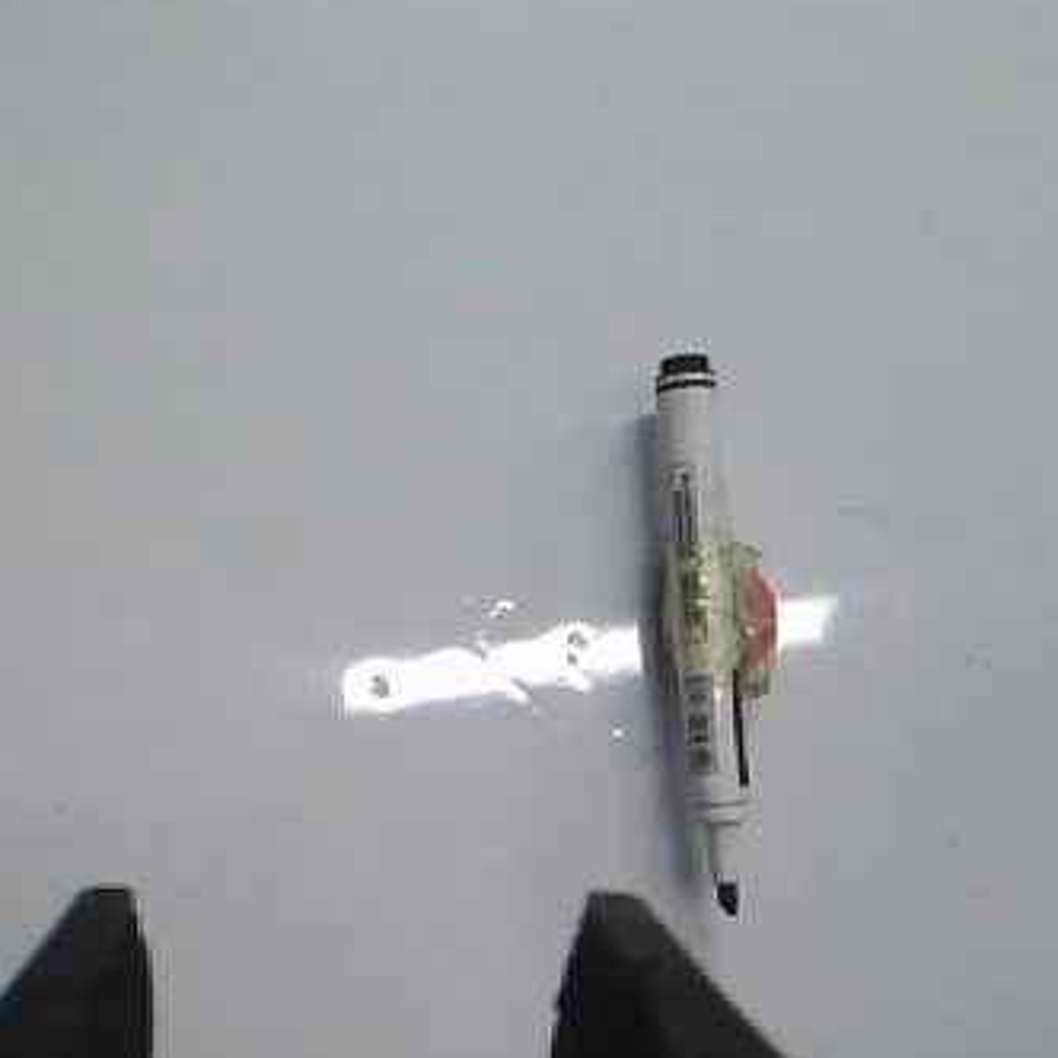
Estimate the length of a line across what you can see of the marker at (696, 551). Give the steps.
Real span ≈ 14.0 cm
Edge pixels: (683, 354), (721, 908)
Span in pixels = √((721 − 683)² + (908 − 354)²) = 555 px
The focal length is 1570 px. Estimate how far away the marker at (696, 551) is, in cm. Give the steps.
Depth = focal length × real span ÷ span in pixels = 1570 × 14.0 ÷ 555 = 39.6 cm
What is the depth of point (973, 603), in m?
0.411
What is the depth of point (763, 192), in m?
0.419
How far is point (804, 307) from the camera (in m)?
0.416
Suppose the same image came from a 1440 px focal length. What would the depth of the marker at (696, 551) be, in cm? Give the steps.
Depth = focal length × real span ÷ span in pixels = 1440 × 14.0 ÷ 555 = 36.3 cm
